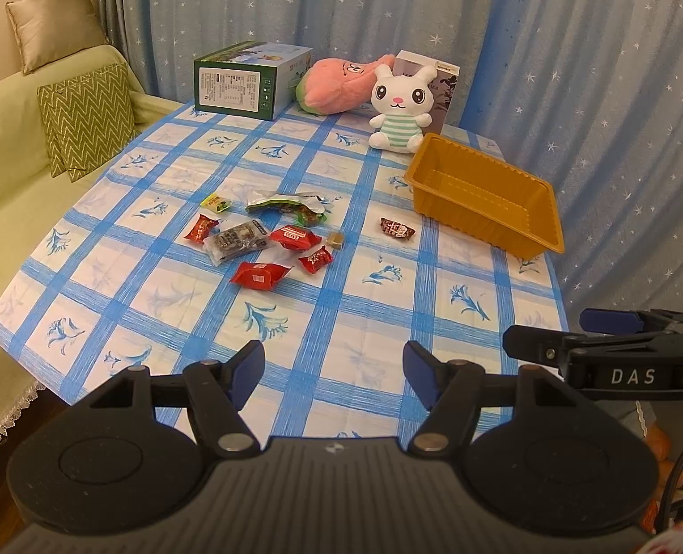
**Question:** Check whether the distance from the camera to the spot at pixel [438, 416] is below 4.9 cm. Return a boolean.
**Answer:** false

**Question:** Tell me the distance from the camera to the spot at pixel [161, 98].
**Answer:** 108.8 cm

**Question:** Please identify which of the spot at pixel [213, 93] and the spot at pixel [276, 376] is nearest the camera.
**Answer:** the spot at pixel [276, 376]

